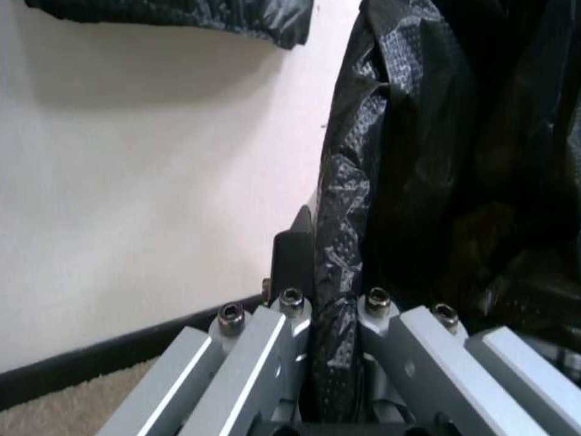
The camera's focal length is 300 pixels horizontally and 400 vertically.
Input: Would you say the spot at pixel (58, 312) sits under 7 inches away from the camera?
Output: no
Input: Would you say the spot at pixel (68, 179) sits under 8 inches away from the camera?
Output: no
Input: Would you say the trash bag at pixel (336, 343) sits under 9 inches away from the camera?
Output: yes
